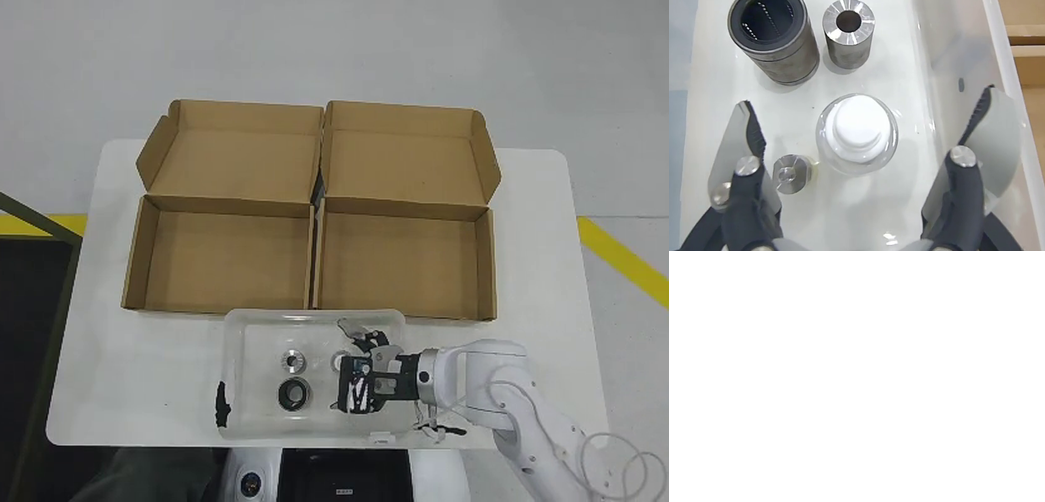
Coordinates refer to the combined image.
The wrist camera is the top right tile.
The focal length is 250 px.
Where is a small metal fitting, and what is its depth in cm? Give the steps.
Pixel: (788, 174)
Edges: (792, 154), (792, 194)
Span in pixels = 194 - 154 = 40 px
Physical span ~ 2.4 cm
Depth = focal length * physical span / span in pixels = 250 * 2.4 / 40 = 15.0 cm
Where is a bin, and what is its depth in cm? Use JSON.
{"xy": [987, 1], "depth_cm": 13.5}
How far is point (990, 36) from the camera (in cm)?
13.1
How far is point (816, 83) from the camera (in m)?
0.222
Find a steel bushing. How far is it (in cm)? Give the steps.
Pixel: (849, 34)
Edges: (823, 29), (872, 38)
Span in pixels = sqrt((872 - 823)**2 + (38 - 29)**2) = 50 px
Physical span ~ 3.5 cm
Depth = focal length * physical span / span in pixels = 250 * 3.5 / 50 = 17.5 cm
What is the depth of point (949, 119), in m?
0.197
